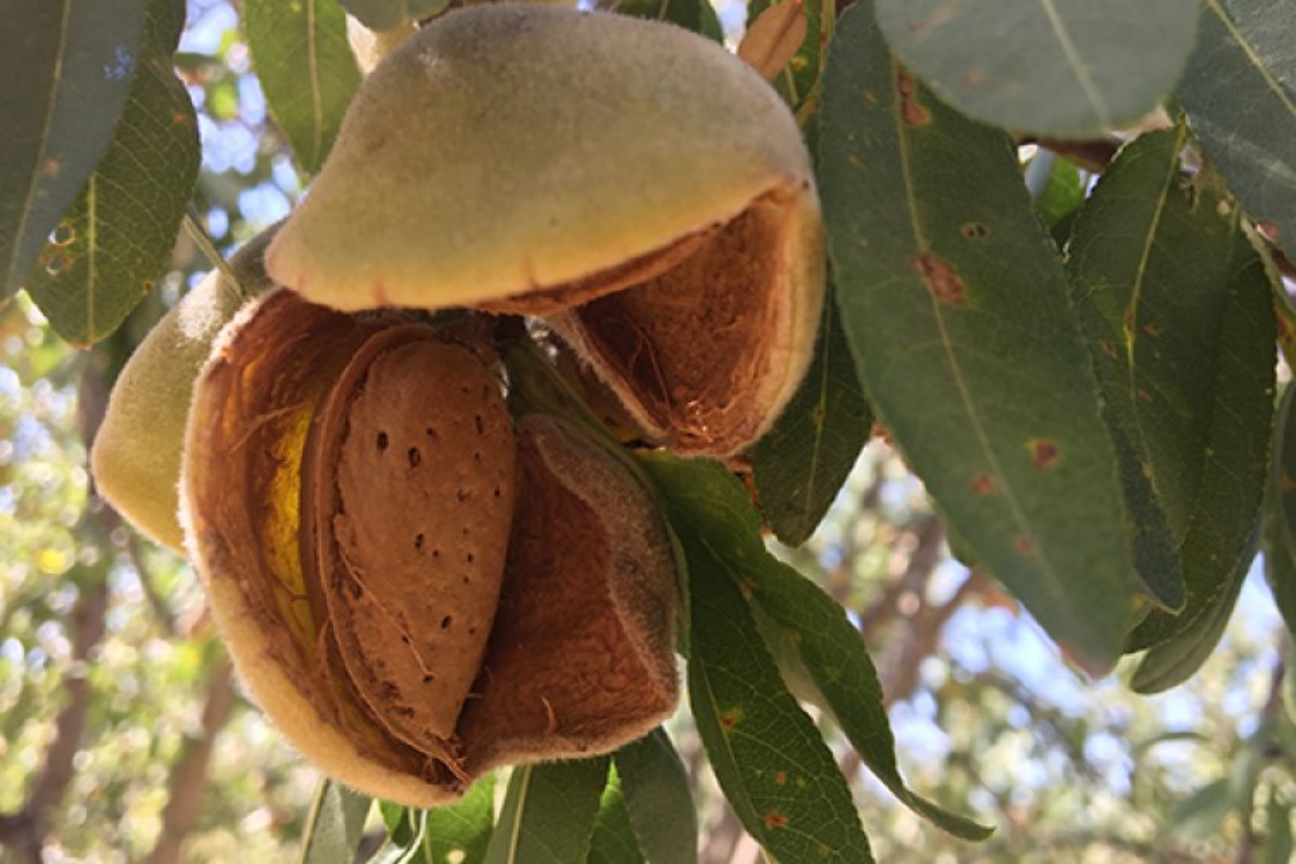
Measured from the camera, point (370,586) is 0.187 metres away.
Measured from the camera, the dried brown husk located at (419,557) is 0.188 metres away.
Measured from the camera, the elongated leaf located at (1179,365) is 0.208 metres away.
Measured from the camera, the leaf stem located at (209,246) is 0.201 metres away.
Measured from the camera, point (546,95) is 0.163 metres away.
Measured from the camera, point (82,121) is 0.183 metres away.
